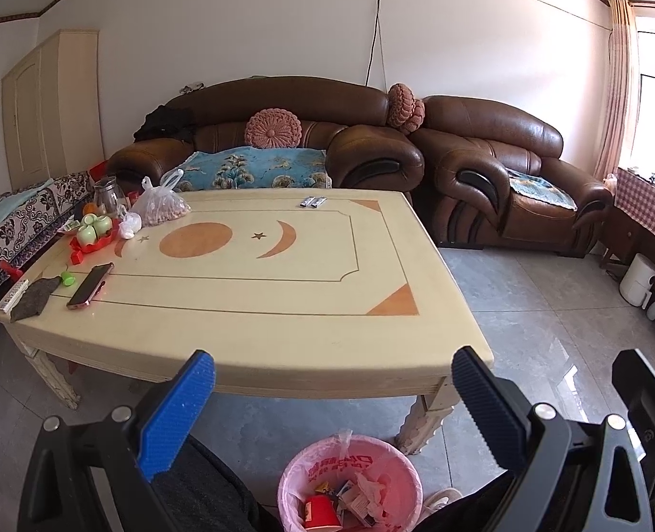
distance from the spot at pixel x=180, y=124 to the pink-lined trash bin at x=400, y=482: 2.191 m
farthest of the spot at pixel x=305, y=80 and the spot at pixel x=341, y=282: The spot at pixel x=305, y=80
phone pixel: x=90, y=286
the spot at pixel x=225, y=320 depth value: 0.497 m
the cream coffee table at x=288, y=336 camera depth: 0.473 m
